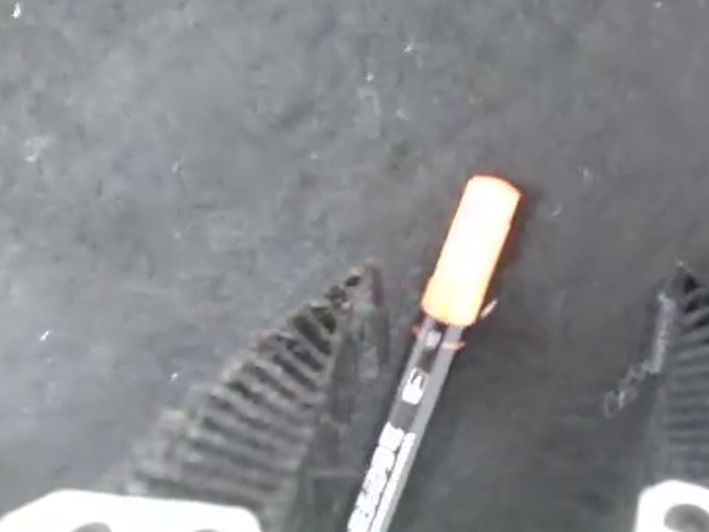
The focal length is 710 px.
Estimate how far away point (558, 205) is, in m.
0.139
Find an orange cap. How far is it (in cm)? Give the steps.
Pixel: (472, 246)
Edge pixels: (444, 321), (501, 178)
Size in pixels = √((501 − 444)² + (321 − 178)²) = 154 px
Real size ≈ 2.9 cm
Depth = focal length × real size ÷ size in pixels = 710 × 2.9 ÷ 154 = 13.4 cm
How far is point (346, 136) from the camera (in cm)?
13.8
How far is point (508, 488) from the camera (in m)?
0.152
